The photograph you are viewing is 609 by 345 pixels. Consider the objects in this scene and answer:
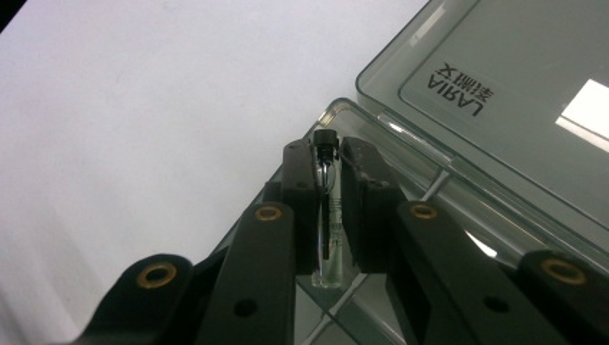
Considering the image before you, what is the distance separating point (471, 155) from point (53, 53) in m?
0.296

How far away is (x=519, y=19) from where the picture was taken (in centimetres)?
14.0

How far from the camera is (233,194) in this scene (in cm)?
17.3

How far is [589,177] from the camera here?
0.119 metres

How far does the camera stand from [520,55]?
0.133 meters

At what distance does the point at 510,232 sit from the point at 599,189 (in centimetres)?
3.4

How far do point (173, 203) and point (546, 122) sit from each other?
188 millimetres

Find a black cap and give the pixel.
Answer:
[325,138]

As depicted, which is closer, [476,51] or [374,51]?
[476,51]

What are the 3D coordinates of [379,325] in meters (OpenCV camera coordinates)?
(0.034, 0.069, 0.139)

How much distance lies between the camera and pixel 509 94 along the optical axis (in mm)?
129

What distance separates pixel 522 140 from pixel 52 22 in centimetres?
32.9

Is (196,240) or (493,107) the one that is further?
(196,240)

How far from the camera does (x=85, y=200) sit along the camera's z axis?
20.2 centimetres

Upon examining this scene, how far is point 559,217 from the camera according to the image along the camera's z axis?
0.387ft

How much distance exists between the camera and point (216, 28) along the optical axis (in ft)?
0.654

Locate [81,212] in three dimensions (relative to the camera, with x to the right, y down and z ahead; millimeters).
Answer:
(-144, 26, 201)

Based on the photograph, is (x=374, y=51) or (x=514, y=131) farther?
(x=374, y=51)
